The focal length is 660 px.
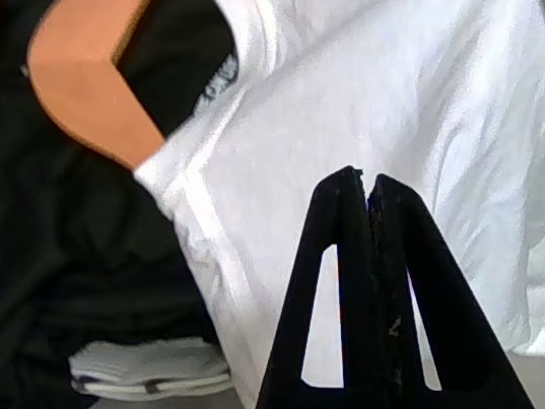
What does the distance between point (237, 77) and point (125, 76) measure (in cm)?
6.0

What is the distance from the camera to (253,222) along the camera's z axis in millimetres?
316

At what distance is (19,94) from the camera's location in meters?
0.37

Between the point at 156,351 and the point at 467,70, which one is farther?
the point at 156,351

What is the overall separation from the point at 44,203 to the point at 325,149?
14.4 cm

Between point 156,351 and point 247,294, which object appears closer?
point 247,294

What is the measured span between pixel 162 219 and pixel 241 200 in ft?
0.17

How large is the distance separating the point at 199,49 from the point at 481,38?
0.16 m

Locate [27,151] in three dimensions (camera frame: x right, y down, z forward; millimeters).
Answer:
(-127, -28, 356)

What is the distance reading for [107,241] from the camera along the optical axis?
1.133ft

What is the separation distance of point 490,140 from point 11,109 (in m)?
0.25

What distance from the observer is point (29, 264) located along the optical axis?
33.0 cm

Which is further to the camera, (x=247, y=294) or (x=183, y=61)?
(x=183, y=61)

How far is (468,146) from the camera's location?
0.30 m

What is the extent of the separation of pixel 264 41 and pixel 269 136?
0.239ft

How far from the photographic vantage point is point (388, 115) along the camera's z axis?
0.32 m

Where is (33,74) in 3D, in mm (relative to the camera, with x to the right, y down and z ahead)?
(-122, -67, 350)

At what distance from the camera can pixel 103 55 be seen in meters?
0.35

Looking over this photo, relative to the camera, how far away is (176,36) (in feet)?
1.24

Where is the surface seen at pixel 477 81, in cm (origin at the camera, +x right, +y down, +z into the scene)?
(9.5, -5.6, 30.0)

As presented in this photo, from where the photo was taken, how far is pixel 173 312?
1.159 ft
